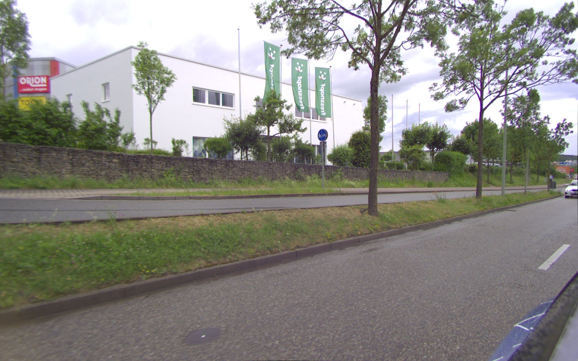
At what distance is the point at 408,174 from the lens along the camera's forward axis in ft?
90.9

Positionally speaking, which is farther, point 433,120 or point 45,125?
point 433,120

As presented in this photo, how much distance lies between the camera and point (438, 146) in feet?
119

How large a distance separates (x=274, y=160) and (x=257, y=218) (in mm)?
13727

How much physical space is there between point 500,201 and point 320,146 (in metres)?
20.8

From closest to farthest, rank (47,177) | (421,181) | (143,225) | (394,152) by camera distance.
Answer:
1. (143,225)
2. (47,177)
3. (421,181)
4. (394,152)

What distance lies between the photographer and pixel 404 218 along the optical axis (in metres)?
9.17

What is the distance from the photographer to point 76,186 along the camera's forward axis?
434 inches

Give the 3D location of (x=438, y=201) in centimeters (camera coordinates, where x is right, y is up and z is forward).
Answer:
(647, -100, 1262)

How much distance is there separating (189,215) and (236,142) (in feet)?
40.8

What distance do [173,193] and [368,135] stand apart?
18933 millimetres

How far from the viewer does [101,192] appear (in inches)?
379

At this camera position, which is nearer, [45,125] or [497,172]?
[45,125]

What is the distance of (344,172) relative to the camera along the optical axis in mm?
22074

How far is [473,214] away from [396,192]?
5.72 m

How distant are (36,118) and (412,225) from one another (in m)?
14.5

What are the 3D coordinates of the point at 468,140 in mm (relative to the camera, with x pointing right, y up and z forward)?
(24673, 4735, 40212)

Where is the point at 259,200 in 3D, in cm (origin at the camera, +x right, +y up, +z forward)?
(-88, -77, 1035)

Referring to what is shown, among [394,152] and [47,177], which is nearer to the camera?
[47,177]

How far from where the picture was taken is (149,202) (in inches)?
323

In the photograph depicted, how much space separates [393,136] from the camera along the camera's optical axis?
33061 millimetres

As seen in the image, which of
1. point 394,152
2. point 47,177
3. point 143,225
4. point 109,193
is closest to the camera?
point 143,225

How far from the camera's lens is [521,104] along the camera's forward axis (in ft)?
70.6
